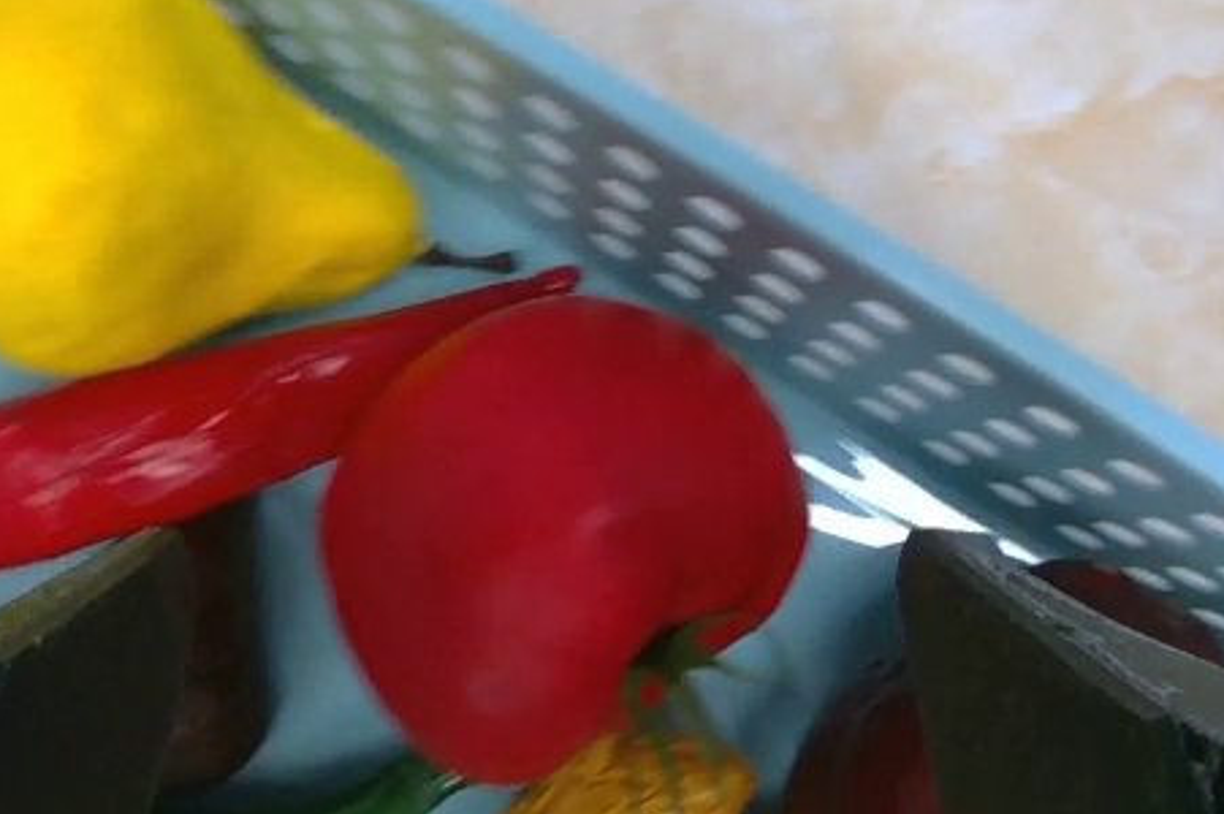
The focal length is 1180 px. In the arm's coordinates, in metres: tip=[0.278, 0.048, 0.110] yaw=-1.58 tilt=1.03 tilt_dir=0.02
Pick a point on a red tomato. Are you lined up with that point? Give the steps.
Red tomato: at (563, 511)
Where the gripper would land if lowered vertically: (551, 554)
Gap right in the image: about 0.002 m
Gap up in the image: about 0.006 m
Image right, in the arm's axes = (cos(yaw), sin(yaw)) = (cos(-1.58), sin(-1.58)) = (-0.009, -1.000)
Image up, in the arm's axes = (-sin(yaw), cos(yaw)) = (1.000, -0.009)
Move = gap right * image right + gap up * image up = 0.002 * (-0.009, -1.000) + 0.006 * (1.000, -0.009) = (0.006, -0.002) m
Target = tip + move = (0.278, 0.048) + (0.006, -0.002) = (0.284, 0.046) m
Length of the move = sqrt(0.006^2 + (-0.002)^2) = 0.006 m
Lined up (within 0.02 m)? 0.006 < 0.02, so yes
